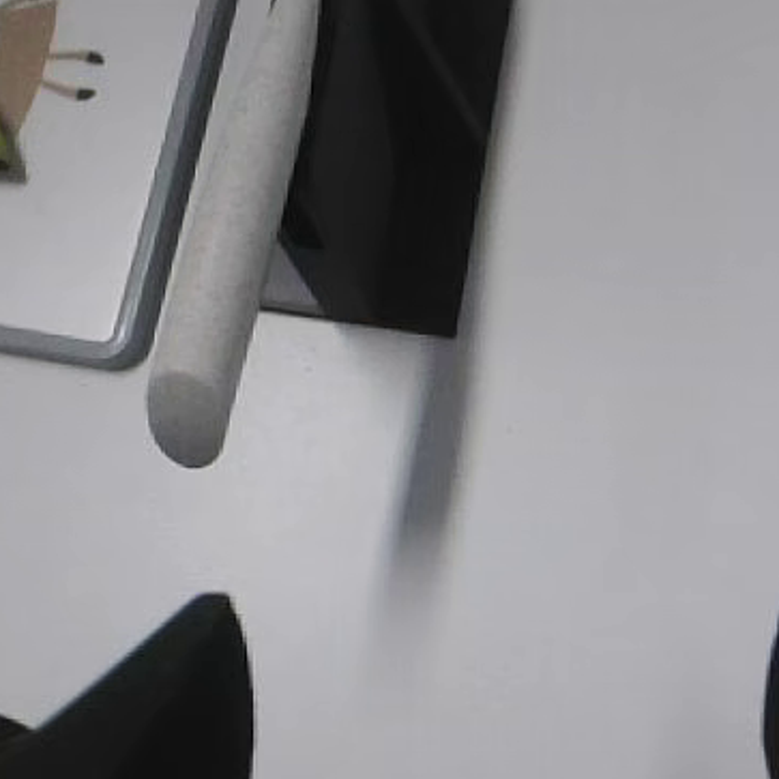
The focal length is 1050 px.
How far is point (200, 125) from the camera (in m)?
0.41
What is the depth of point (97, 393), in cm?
39.0
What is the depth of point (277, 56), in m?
0.26
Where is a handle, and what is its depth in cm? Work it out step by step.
Position in the image: (232, 226)
Edge pixels: (195, 206), (276, 226)
Size in the image = sqrt((276 - 195)^2 + (226 - 206)^2) = 83 px
Real size: about 1.9 cm
Distance = focal length * real size / size in the image = 1050 * 1.9 / 83 = 24.0 cm
